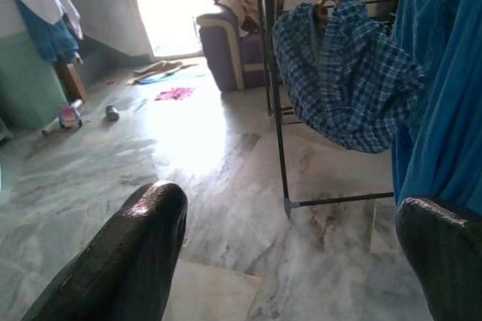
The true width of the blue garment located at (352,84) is 283 mm.
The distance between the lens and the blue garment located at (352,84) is 579 mm.
